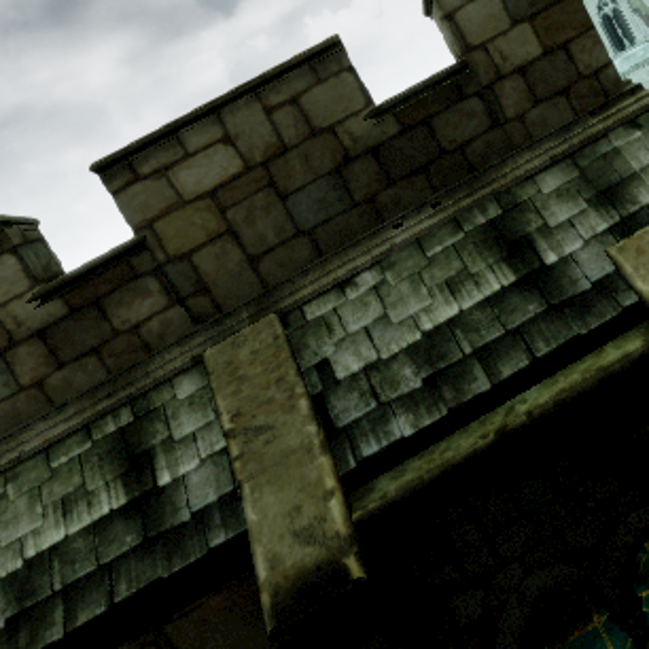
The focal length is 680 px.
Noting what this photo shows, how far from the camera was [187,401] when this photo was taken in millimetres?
6988

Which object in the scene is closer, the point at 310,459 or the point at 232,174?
the point at 310,459

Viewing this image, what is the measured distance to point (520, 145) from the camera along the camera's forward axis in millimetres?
6486

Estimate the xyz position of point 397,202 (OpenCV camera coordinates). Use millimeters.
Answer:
(755, -1251, 6764)

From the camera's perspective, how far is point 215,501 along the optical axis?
6516 millimetres

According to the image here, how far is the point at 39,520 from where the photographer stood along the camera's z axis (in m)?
7.16

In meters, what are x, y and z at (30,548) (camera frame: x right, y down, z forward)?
(-2.47, 1.85, 7.10)

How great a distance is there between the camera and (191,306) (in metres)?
7.19

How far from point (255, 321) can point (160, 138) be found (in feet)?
6.55

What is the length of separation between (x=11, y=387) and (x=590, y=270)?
5.67 meters

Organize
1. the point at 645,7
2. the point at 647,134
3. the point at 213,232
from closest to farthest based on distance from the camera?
the point at 647,134, the point at 213,232, the point at 645,7

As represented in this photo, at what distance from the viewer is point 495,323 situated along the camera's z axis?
6.04m

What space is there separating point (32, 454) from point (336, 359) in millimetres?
3035

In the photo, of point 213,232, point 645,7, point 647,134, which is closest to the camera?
point 647,134

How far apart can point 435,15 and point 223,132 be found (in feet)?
8.05

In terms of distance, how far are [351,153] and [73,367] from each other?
3.42 metres

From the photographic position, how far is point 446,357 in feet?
20.0

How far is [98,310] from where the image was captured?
726 cm

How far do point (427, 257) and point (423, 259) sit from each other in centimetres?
5

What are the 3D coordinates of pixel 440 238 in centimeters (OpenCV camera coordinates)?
(114, -85, 650)

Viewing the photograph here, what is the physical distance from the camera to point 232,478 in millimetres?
6528

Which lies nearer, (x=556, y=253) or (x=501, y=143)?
(x=556, y=253)
